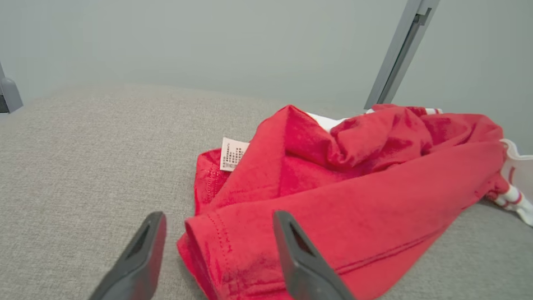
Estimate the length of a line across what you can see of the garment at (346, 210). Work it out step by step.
True size ≈ 14.1 cm
Opposite edges: (297, 109), (386, 290)
Size in the image = √((386 - 297)² + (290 - 109)²) = 202 px
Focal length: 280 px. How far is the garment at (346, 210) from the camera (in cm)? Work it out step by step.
Distance from the camera = focal length · true size / size in the image = 280 · 14.1 / 202 = 19.5 cm
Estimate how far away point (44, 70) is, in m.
0.681
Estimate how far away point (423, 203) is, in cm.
19.4
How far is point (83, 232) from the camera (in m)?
0.185
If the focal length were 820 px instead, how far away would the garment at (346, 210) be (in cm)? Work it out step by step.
Distance from the camera = focal length · true size / size in the image = 820 · 14.1 / 202 = 57.2 cm
